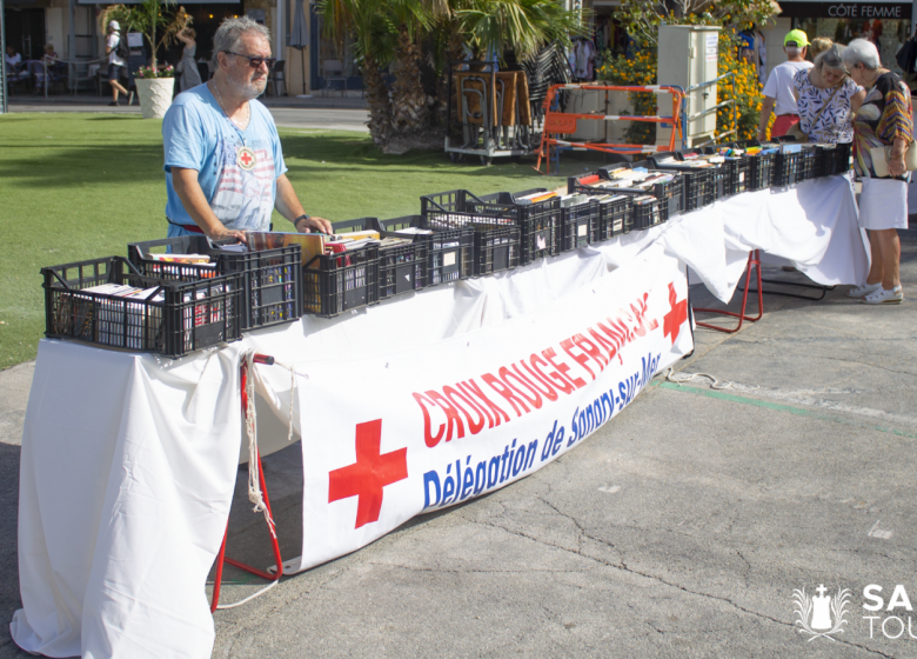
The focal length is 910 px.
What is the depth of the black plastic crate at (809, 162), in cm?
734.0
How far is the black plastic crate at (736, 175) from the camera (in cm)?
662.9
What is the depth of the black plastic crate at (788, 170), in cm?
706.4
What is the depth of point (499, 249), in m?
4.562
